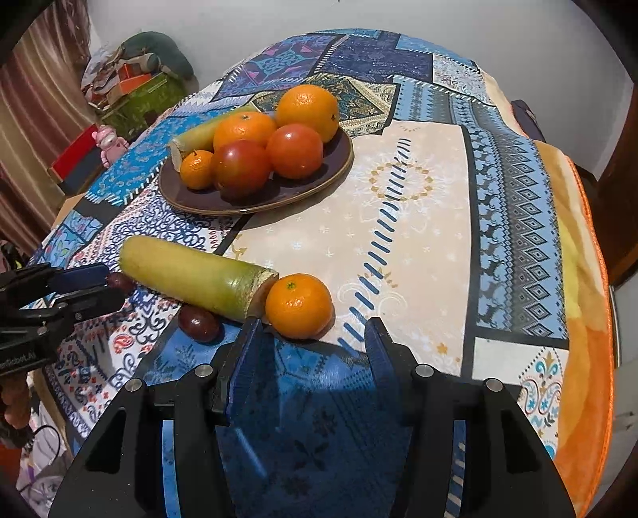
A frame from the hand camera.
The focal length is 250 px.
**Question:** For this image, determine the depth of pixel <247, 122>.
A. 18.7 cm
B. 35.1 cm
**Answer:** A. 18.7 cm

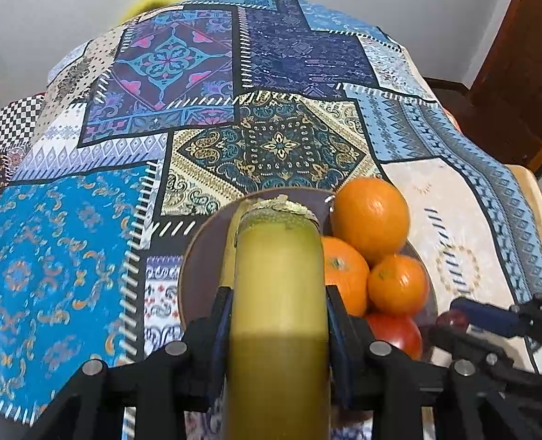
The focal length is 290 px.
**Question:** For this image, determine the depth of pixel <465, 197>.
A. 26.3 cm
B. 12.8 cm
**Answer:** A. 26.3 cm

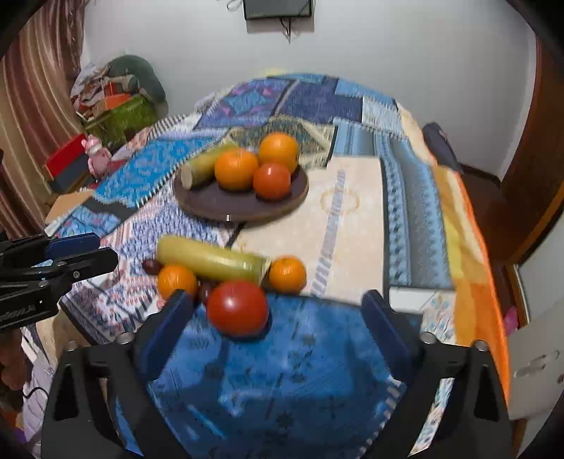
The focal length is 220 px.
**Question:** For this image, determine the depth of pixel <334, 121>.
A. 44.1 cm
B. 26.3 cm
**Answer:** A. 44.1 cm

